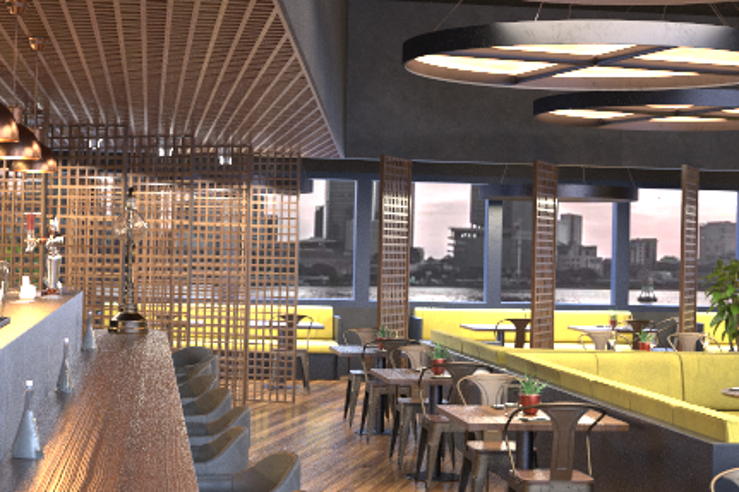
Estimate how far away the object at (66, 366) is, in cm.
589.9
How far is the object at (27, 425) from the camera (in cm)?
406.5
